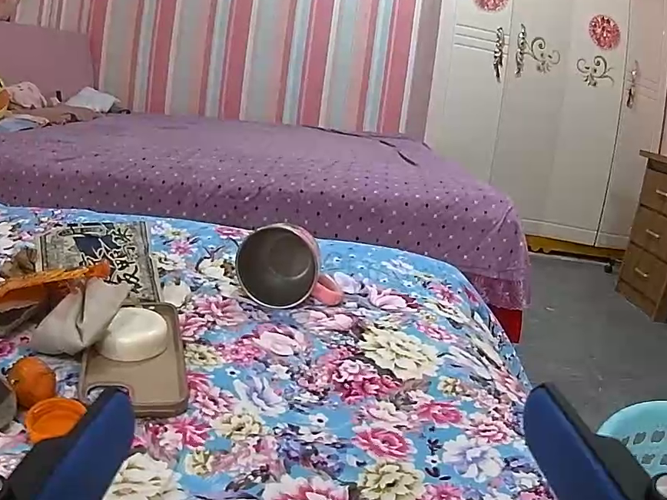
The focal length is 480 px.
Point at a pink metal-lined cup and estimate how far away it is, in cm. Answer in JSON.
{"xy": [280, 259], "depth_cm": 45.6}
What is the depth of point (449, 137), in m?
2.416
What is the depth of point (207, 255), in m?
0.521
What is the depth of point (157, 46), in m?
2.826
